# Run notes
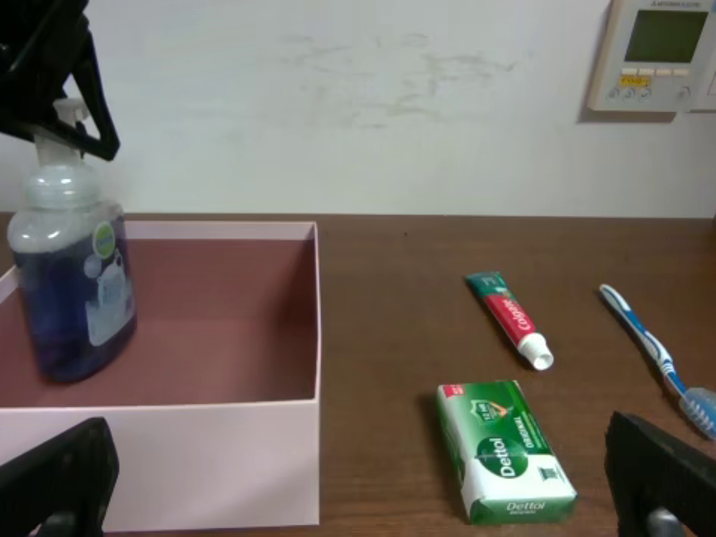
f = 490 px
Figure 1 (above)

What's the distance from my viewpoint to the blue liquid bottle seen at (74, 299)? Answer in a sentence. The depth of the blue liquid bottle seen at (74, 299) is 11.6 inches.
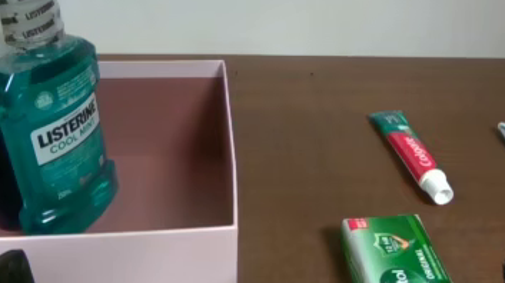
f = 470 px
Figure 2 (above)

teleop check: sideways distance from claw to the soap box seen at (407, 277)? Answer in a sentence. The lateral move that lines the hand up with the soap box seen at (407, 277) is 3.5 inches right.
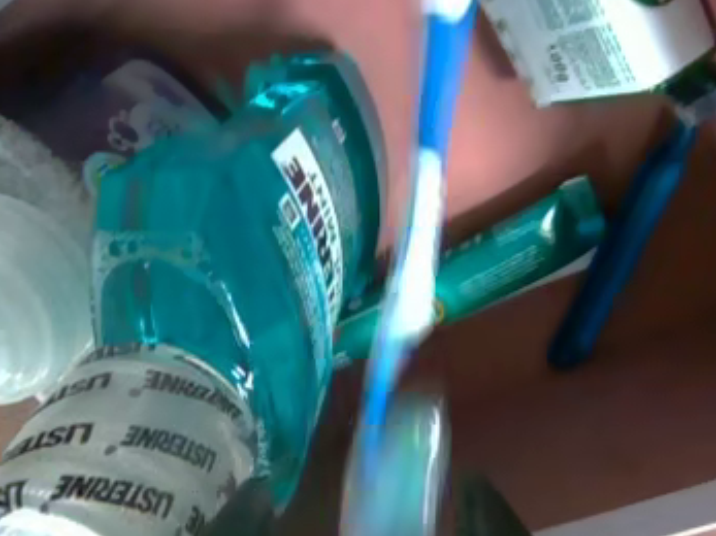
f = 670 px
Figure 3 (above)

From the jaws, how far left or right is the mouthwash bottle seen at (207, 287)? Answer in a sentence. The off-center distance of the mouthwash bottle seen at (207, 287) from the gripper centerline is 0.9 inches left.
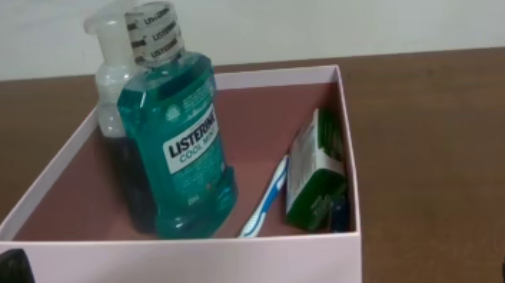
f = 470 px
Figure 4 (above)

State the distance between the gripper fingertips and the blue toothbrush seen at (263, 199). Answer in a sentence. The separation between the fingertips and the blue toothbrush seen at (263, 199) measures 11.2 inches.
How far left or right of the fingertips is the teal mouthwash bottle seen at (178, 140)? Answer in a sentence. For the fingers to line up with the teal mouthwash bottle seen at (178, 140), the hand should shift 2.1 inches left.
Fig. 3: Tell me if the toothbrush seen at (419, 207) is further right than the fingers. Yes
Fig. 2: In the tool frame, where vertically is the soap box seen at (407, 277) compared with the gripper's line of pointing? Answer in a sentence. Viewed through the wrist-mounted camera, the soap box seen at (407, 277) is displaced vertically from the gripper's boresight by 5.3 inches down.
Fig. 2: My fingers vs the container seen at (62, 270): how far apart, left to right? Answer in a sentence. The off-center distance of the container seen at (62, 270) from the gripper centerline is 3.6 inches left.
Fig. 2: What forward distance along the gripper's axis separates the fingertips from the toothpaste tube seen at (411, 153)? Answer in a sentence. Along the gripper's pointing direction, the toothpaste tube seen at (411, 153) lies ahead of the fingertips by 11.1 inches.
